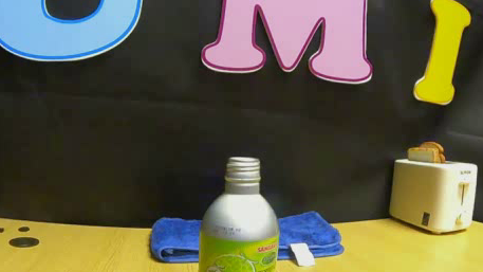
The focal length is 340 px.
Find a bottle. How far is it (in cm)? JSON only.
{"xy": [238, 265], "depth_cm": 23.3}
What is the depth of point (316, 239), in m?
0.551
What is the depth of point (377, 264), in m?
0.449
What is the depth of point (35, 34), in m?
0.510
